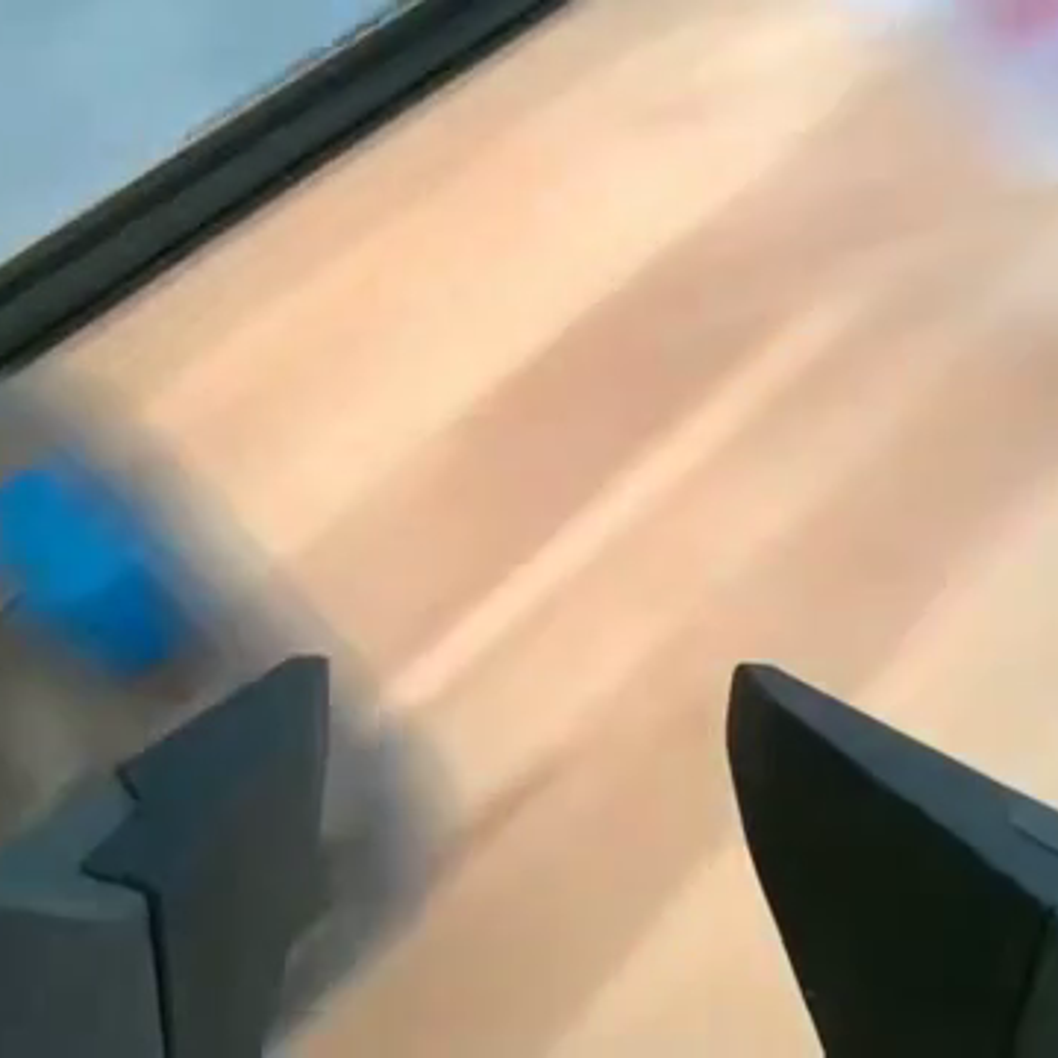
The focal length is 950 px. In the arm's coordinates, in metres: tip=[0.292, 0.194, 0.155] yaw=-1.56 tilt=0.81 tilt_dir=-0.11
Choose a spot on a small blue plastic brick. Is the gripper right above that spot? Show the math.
Small blue plastic brick: at (80, 568)
Going straight down, the gripper lands at: (399, 864)
Offset right in the picture ~ -0.080 m
Offset up in the picture ~ 0.060 m
Picture right, in the arm's axes = (cos(yaw), sin(yaw)) = (cos(-1.56), sin(-1.56)) = (0.011, -1.000)
Picture up, in the arm's axes = (-sin(yaw), cos(yaw)) = (1.000, 0.011)
Move = offset right * picture right + offset up * picture up = -0.080 * (0.011, -1.000) + 0.060 * (1.000, 0.011) = (0.059, 0.081) m
Target = tip + move = (0.292, 0.194) + (0.059, 0.081) = (0.351, 0.275) m
Distance to move = sqrt(0.059**2 + 0.081**2) = 0.100 m
Lined up (within 0.02 m)? 0.100 >= 0.02, so no
